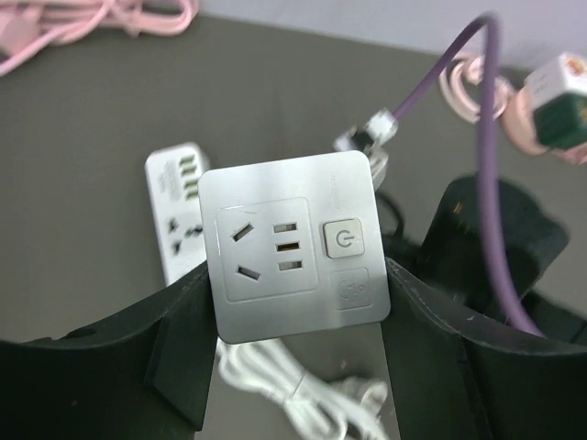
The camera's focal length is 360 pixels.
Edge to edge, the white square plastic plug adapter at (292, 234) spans six centimetres.
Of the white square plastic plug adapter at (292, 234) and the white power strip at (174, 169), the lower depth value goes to the white square plastic plug adapter.
